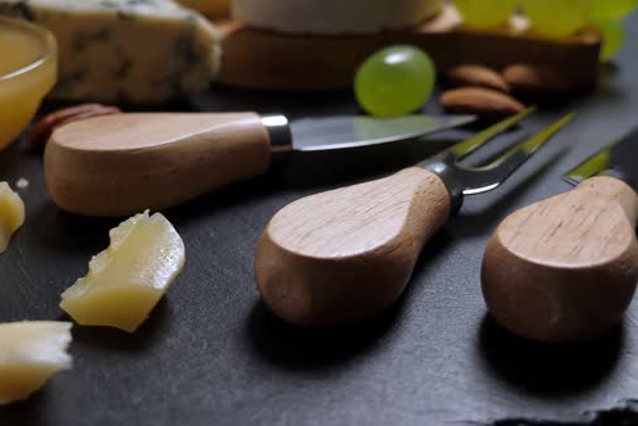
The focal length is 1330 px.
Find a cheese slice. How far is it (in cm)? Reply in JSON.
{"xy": [5, 361], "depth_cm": 27.6}
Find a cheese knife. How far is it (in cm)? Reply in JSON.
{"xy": [195, 152], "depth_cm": 34.2}
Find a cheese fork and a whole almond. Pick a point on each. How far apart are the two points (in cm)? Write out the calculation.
Cheese fork: pixel (373, 232), depth ~ 29.5 cm
Whole almond: pixel (481, 103), depth ~ 39.3 cm
Offset in the image plane ~ 5.5 cm
Depth offset = 39.3 - 29.5 = 9.8 cm
Straight-line distance = sqrt(offset in the image plane**2 + depth offset**2) = sqrt(5.5**2 + 9.8**2) = 11.2 cm
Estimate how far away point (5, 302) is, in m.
0.313
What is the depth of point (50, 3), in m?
0.405
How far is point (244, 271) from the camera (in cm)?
32.4
